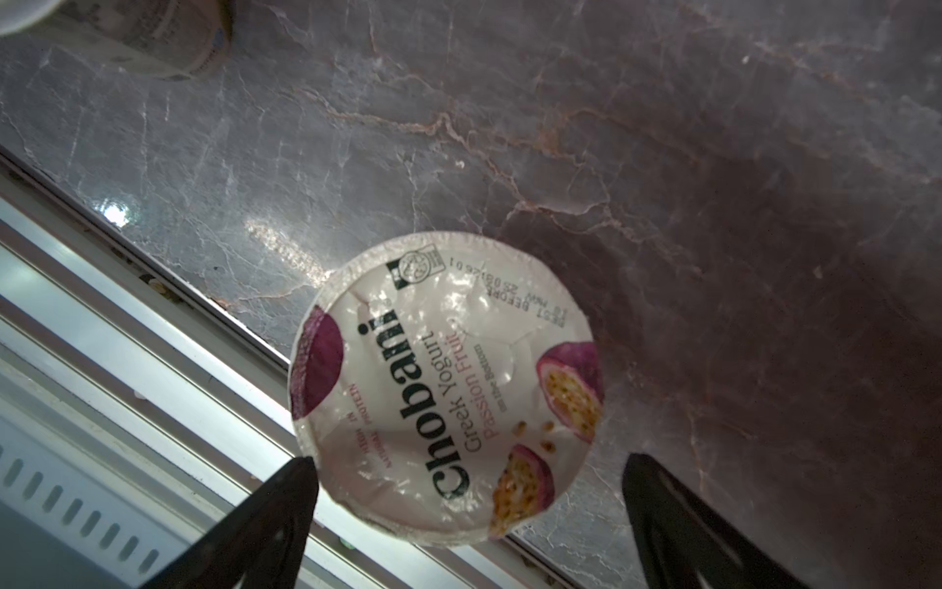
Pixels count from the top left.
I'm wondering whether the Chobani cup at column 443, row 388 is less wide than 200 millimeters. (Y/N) Y.
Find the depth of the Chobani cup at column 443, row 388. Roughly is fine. 0.09 meters.
